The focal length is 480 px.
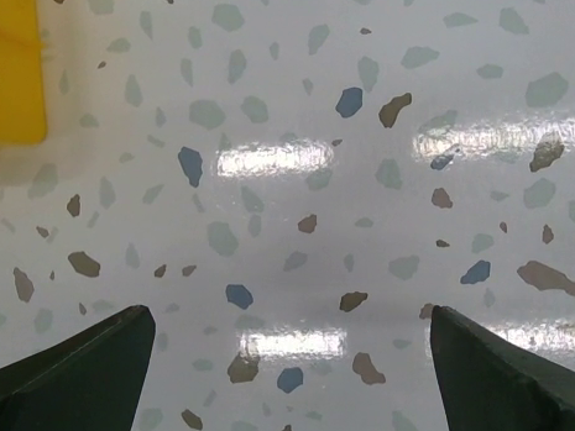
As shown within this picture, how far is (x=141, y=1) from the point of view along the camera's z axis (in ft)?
0.869

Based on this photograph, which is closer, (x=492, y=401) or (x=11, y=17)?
(x=492, y=401)

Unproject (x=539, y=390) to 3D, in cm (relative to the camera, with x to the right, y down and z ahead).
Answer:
(4.4, 3.1, 8.0)

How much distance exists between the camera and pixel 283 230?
248 mm

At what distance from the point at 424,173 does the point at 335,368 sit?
108 millimetres

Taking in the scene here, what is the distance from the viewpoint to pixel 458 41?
227mm

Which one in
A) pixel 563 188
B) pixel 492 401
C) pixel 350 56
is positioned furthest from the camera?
pixel 350 56

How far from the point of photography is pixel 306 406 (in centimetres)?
24.7

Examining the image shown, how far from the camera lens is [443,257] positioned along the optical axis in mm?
230

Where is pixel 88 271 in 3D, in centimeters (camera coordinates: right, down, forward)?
(-11.2, 3.2, 27.6)

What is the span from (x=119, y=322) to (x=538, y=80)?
0.206 metres

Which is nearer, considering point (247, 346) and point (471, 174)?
point (471, 174)

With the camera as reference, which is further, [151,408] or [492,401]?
[151,408]

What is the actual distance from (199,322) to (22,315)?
11.1 cm

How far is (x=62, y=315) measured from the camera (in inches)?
11.06

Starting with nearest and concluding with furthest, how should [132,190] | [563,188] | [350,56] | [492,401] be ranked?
[492,401], [563,188], [350,56], [132,190]

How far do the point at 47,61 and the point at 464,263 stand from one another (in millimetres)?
250

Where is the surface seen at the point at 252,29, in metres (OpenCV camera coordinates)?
(-0.017, -0.095, 0.251)

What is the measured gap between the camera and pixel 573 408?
70 mm

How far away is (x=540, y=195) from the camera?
0.718ft

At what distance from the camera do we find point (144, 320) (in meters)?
0.143

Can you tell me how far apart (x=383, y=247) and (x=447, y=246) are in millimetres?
30

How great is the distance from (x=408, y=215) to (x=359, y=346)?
7.1 centimetres
